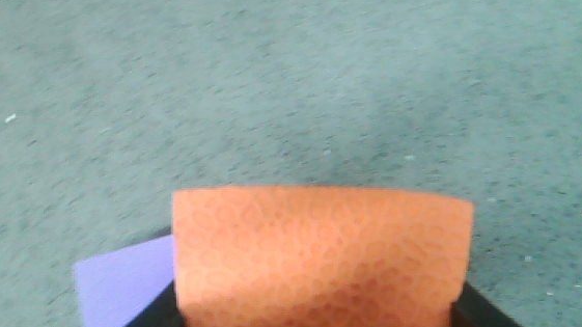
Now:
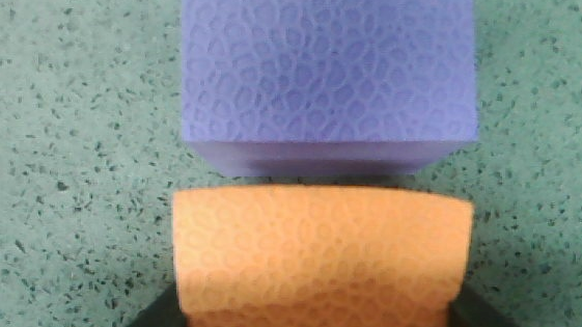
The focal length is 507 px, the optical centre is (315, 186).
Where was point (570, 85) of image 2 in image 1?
hidden
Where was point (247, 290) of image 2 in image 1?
moved
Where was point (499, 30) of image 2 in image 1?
hidden
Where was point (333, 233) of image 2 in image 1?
moved
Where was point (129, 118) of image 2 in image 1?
out of view
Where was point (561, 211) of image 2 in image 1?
out of view
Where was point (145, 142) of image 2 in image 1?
out of view
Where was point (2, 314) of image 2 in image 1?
out of view
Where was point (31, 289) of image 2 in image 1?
out of view
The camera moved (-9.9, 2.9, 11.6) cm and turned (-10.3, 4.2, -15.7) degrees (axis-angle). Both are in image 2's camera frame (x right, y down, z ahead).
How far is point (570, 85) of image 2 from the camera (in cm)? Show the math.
Same point in image 1: hidden, so can't triangulate
Estimated depth ≈ 16.7 cm
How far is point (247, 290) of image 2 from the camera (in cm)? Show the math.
Same point in image 1: it moved, so can't triangulate
Estimated depth ≈ 9.5 cm
